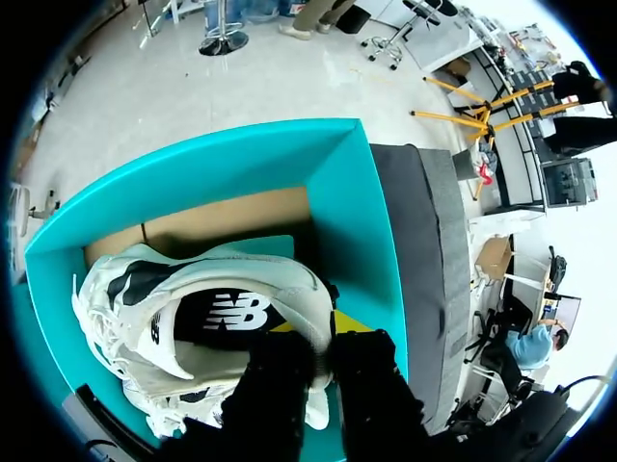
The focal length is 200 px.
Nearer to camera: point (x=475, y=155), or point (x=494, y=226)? point (x=475, y=155)
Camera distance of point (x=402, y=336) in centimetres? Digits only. 12.0
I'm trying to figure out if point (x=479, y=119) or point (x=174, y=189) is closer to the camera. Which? point (x=174, y=189)
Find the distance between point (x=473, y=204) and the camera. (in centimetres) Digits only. 148.1
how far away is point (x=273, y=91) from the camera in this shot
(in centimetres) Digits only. 96.1
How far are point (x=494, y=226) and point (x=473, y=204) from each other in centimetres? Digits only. 32.5
